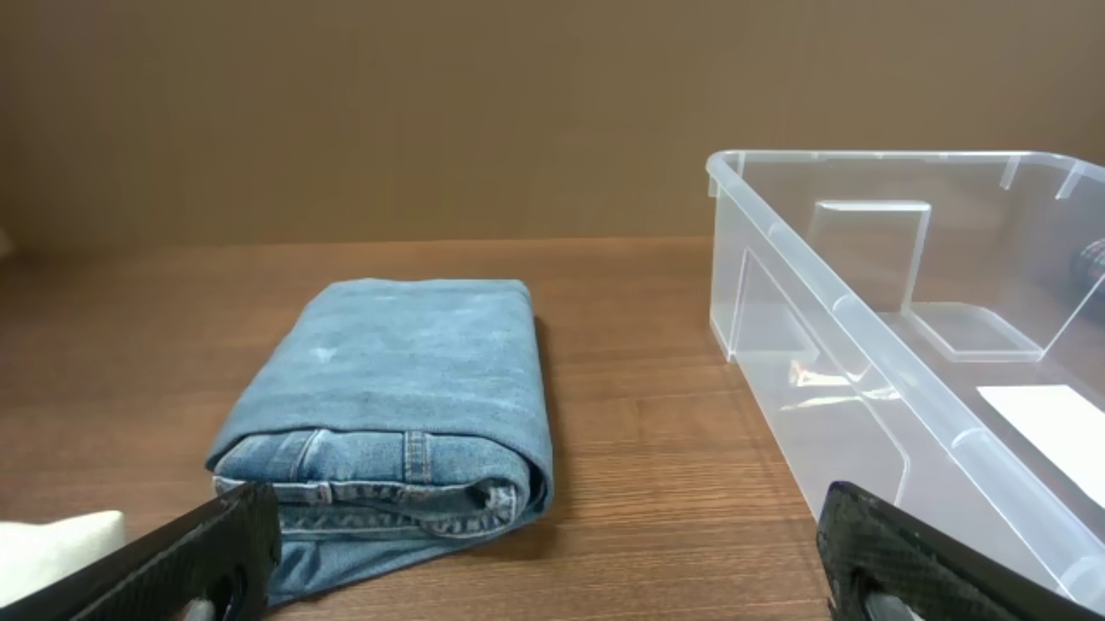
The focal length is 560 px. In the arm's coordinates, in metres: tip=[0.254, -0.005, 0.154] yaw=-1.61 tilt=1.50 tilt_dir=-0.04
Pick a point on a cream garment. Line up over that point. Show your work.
Cream garment: pixel (50, 551)
Spot straight below the gripper: below the image
Gap right in the image ≈ -0.196 m
Gap up in the image ≈ 0.075 m
Image right, in the arm's axes = (cos(yaw), sin(yaw)) = (cos(-1.61), sin(-1.61)) = (-0.039, -0.999)
Image up, in the arm's axes = (-sin(yaw), cos(yaw)) = (0.999, -0.039)
Move = gap right × image right + gap up × image up = -0.196 × (-0.039, -0.999) + 0.075 × (0.999, -0.039) = (0.083, 0.193) m
Goal = tip + move = (0.254, -0.005) + (0.083, 0.193) = (0.337, 0.188) m
Distance to move = √(0.083² + 0.193²) = 0.210 m
Lined up before moving (within 0.02 m)? 0.210 ≥ 0.02, so no
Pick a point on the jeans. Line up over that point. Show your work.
Jeans: pixel (406, 388)
Spot straight below the gripper: below the image
Gap right in the image ≈ -0.082 m
Gap up in the image ≈ 0.186 m
Image right, in the arm's axes = (cos(yaw), sin(yaw)) = (cos(-1.61), sin(-1.61)) = (-0.039, -0.999)
Image up, in the arm's axes = (-sin(yaw), cos(yaw)) = (0.999, -0.039)
Move = gap right × image right + gap up × image up = -0.082 × (-0.039, -0.999) + 0.186 × (0.999, -0.039) = (0.189, 0.075) m
Goal = tip + move = (0.254, -0.005) + (0.189, 0.075) = (0.443, 0.070) m
Distance to move = √(0.189² + 0.075²) = 0.203 m
Lined up before moving (within 0.02 m)? 0.203 ≥ 0.02, so no
